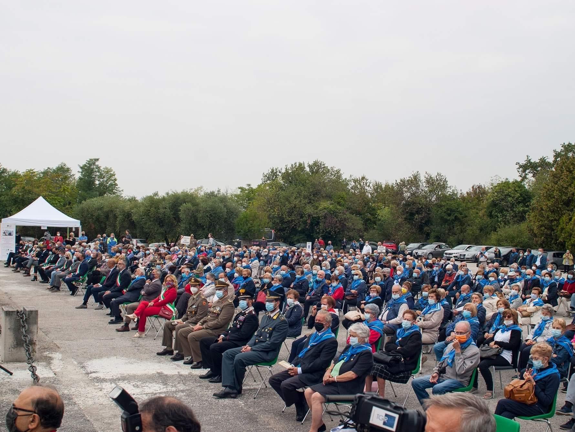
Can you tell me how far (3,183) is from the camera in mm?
74811

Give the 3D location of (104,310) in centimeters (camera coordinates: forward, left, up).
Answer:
(1504, 483, -249)

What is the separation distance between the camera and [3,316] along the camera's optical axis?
8716 millimetres

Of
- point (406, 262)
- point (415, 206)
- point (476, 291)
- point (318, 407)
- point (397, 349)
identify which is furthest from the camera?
point (415, 206)

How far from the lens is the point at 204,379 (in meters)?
8.43

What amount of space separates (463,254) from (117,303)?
32.5 meters

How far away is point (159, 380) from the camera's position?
827 centimetres

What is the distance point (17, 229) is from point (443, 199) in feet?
132

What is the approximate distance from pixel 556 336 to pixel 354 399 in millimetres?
6664

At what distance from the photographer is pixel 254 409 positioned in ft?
23.2

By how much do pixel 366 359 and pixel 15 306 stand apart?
12090mm

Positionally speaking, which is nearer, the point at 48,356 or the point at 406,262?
the point at 48,356

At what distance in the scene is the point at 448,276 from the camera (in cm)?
1682

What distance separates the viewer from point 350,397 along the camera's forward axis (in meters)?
6.16

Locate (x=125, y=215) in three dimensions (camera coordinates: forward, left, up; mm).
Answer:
(50214, 14243, 83)

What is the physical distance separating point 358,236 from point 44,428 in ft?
154

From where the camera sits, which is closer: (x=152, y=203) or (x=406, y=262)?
(x=406, y=262)

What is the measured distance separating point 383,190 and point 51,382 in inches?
2280

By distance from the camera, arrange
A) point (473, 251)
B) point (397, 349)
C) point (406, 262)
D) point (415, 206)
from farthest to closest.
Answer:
point (415, 206)
point (473, 251)
point (406, 262)
point (397, 349)

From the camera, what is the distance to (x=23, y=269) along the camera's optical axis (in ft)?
83.5

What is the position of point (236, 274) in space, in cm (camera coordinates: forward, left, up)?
(1504, 134, -153)

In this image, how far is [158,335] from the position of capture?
11843 mm

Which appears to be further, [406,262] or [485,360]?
[406,262]
